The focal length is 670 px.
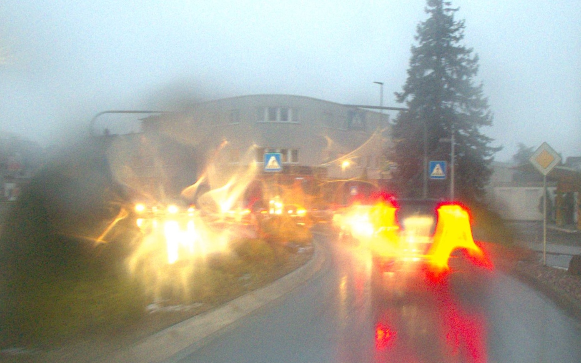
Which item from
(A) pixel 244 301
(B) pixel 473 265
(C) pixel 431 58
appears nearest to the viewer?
(A) pixel 244 301

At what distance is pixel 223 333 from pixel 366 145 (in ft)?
211

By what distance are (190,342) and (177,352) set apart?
34 cm

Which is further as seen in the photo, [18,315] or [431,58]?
[431,58]

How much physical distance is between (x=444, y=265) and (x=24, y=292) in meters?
7.78

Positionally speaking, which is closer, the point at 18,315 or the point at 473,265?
the point at 18,315

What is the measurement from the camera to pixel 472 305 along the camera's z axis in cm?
1211

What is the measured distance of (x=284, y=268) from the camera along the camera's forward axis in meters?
14.1

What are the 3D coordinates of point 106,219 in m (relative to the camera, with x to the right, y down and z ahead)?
(-1.83, 0.37, 6.78)

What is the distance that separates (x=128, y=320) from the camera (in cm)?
682

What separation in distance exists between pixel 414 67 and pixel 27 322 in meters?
39.2

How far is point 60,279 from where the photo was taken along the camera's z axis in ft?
21.2

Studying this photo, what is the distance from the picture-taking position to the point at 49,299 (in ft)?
21.2

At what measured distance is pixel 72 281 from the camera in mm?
6478

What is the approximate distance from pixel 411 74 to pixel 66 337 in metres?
37.9

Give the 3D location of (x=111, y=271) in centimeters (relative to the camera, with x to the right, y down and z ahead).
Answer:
(-176, 84, 667)

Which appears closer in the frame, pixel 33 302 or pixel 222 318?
pixel 33 302

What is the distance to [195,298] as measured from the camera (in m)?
9.18

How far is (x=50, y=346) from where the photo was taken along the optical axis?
21.6 ft

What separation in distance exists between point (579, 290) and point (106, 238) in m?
8.13

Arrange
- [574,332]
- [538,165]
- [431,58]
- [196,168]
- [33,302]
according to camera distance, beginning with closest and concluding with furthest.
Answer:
[33,302] < [574,332] < [538,165] < [431,58] < [196,168]

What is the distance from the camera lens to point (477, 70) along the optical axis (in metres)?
41.9

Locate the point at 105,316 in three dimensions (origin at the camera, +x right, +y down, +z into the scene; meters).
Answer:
(-1.81, 1.26, 6.65)
